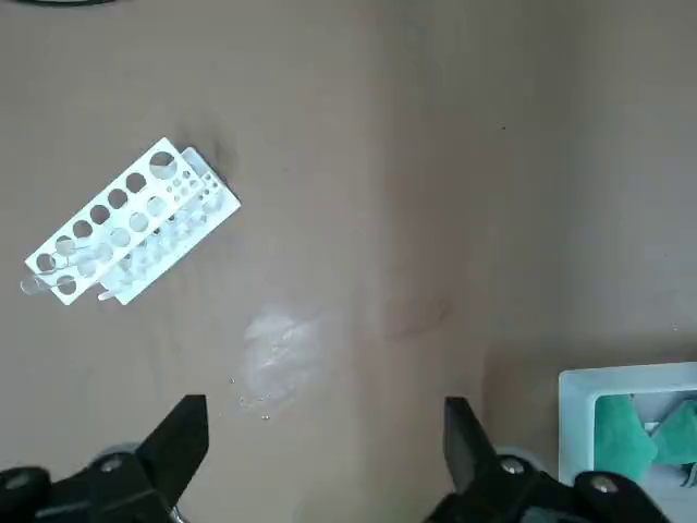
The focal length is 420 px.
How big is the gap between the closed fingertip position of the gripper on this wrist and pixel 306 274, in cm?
44.0

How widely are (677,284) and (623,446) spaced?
0.244m

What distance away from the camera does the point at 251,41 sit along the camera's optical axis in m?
0.539

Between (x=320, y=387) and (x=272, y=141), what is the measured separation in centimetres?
35.4

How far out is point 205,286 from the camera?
0.591 m

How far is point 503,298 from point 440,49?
0.346 metres

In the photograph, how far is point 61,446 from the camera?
629 mm

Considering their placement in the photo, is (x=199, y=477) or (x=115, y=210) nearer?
(x=115, y=210)

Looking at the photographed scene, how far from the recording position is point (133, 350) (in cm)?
60.5

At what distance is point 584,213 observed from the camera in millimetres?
582

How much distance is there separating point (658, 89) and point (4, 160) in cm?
87.4

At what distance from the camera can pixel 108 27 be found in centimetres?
53.3

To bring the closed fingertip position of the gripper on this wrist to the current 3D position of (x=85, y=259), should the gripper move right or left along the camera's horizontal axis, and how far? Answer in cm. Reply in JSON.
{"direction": "left", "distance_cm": 29.8}

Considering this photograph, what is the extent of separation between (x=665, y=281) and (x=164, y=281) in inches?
28.03

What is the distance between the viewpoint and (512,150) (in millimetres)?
567

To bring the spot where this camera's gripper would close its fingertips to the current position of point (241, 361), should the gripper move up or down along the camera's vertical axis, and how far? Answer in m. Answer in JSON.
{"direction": "down", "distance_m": 0.085}

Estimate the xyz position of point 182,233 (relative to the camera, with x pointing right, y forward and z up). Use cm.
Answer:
(-22.8, 57.2, 4.6)

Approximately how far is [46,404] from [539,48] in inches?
33.53

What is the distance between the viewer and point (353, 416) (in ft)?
2.060

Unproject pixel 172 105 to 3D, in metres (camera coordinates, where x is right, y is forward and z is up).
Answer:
(-0.233, 0.550, 0.213)

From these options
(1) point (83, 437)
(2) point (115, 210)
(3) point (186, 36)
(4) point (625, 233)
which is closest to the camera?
(2) point (115, 210)

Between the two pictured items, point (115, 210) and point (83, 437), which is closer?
point (115, 210)

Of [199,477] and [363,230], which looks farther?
[199,477]

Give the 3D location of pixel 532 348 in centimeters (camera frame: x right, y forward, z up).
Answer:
(26.5, 61.4, -11.8)

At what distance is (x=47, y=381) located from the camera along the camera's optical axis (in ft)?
2.006

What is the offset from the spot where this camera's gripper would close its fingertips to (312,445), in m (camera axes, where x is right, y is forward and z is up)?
(-0.050, 0.479, -0.217)

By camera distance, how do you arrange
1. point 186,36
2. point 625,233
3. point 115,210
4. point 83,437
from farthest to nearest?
point 83,437
point 625,233
point 186,36
point 115,210
